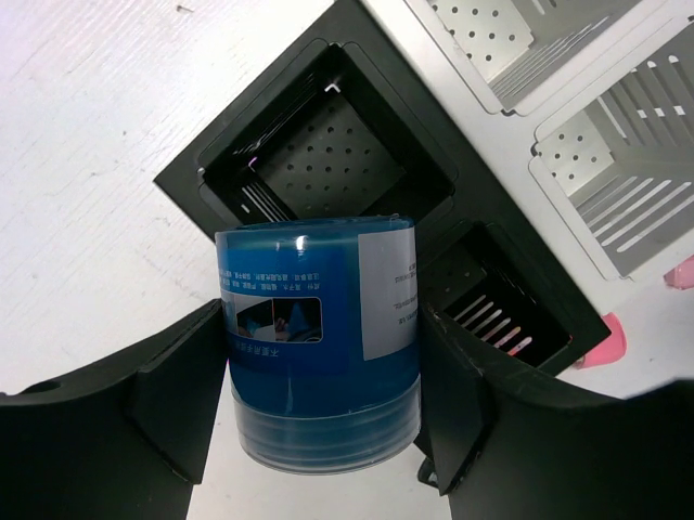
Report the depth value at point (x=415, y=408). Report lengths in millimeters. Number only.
134

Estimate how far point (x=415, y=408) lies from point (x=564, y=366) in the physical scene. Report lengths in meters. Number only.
0.106

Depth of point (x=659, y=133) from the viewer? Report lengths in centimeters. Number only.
22.4

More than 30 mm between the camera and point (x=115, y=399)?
Yes

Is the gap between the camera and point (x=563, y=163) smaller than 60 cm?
Yes

